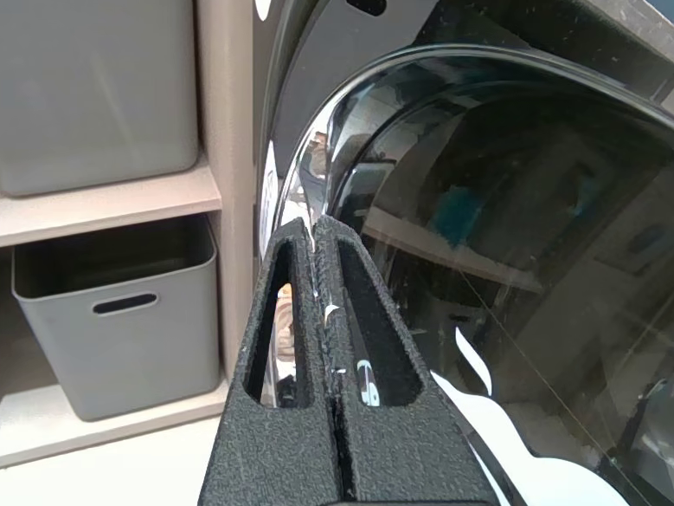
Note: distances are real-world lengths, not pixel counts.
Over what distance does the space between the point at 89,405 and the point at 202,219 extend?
33.6 centimetres

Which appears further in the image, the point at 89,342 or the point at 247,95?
the point at 89,342

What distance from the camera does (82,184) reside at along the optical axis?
2.014ft

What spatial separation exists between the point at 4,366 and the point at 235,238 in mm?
554

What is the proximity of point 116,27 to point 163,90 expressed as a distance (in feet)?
0.263

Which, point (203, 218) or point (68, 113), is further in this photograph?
point (203, 218)

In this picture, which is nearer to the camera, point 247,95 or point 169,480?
point 247,95

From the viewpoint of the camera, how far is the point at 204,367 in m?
0.849

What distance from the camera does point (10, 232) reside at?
0.565 meters

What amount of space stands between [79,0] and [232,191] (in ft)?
0.739

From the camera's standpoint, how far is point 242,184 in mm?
570

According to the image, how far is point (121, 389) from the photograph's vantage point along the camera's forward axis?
0.810 metres

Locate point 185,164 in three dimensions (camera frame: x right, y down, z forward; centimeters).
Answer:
(-17.9, -10.5, 65.2)

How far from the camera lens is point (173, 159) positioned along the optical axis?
0.639 m

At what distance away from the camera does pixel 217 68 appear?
1.714 feet

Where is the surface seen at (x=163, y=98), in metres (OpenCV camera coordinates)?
(-0.183, -0.164, 0.582)

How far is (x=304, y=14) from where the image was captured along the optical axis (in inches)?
12.46
